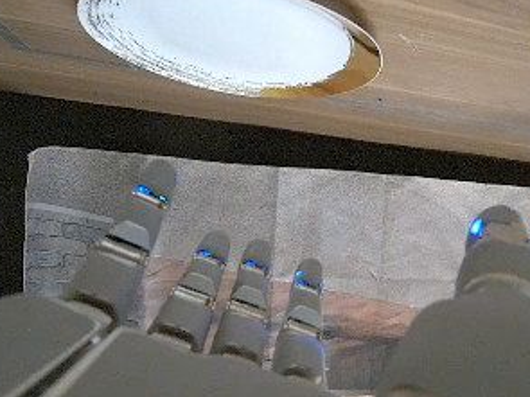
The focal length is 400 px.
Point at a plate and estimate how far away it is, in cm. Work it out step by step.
Location: (225, 31)
Opposite edges: (75, 10), (382, 61)
Size in pixels = √((382 - 75)² + (61 - 10)²) = 311 px
Real size ≈ 24.7 cm
Depth = focal length × real size / size in pixels = 400 × 24.7 / 311 = 31.8 cm
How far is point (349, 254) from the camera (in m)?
0.792
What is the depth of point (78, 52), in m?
0.442
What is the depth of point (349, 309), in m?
0.806
